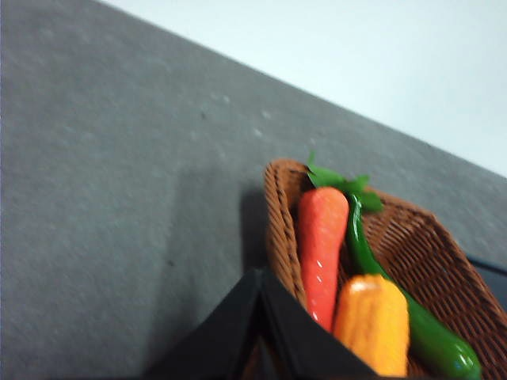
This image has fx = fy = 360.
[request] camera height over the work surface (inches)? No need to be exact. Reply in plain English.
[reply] The lens's height over the work surface is 8 inches.
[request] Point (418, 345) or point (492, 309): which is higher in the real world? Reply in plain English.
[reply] The one that's higher is point (492, 309).
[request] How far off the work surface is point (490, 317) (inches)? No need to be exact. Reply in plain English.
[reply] Point (490, 317) is 2 inches above the work surface.
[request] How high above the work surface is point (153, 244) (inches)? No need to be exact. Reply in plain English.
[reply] Relative to the work surface, the height of point (153, 244) is 0 inches.
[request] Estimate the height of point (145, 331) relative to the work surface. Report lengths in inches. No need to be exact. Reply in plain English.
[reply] Measured up from the work surface, point (145, 331) is at 0 inches.
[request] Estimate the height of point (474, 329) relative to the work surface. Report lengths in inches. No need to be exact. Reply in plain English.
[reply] Relative to the work surface, the height of point (474, 329) is 2 inches.
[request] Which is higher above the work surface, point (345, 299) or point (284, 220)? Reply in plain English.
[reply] Of point (345, 299) and point (284, 220), point (284, 220) is higher.
